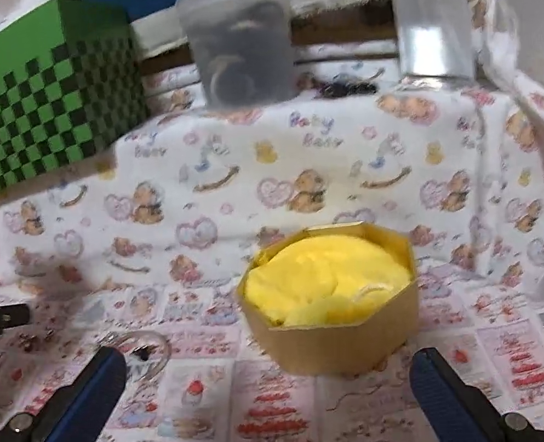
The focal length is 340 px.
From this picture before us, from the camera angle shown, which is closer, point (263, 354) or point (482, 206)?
point (263, 354)

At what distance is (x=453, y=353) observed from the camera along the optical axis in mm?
185

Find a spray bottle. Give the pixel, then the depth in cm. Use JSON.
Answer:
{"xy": [433, 3], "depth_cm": 22.5}

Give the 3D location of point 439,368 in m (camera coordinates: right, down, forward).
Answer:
(0.049, 0.042, 0.083)

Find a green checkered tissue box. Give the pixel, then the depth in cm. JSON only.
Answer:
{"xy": [44, 101], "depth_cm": 20.2}

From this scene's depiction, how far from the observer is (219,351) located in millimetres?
224

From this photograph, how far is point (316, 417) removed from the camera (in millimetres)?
163

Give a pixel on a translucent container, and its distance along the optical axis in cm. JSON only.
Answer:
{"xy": [239, 46], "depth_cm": 23.0}

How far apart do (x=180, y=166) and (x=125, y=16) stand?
0.635 ft

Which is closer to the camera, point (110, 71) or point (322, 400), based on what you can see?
point (322, 400)

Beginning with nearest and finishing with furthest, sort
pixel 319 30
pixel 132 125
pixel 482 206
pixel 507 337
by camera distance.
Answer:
1. pixel 507 337
2. pixel 482 206
3. pixel 132 125
4. pixel 319 30

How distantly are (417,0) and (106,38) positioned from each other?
0.276 m

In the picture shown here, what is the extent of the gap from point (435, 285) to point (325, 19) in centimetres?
33.4

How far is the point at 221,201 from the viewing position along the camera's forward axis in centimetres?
27.0

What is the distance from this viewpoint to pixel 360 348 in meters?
0.170

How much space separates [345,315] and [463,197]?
0.164 meters

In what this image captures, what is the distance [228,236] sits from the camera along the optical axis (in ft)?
0.928

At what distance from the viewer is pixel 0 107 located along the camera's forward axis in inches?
7.78

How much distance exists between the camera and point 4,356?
0.741 feet

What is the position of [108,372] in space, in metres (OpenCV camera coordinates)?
(-0.049, 0.044, 0.083)
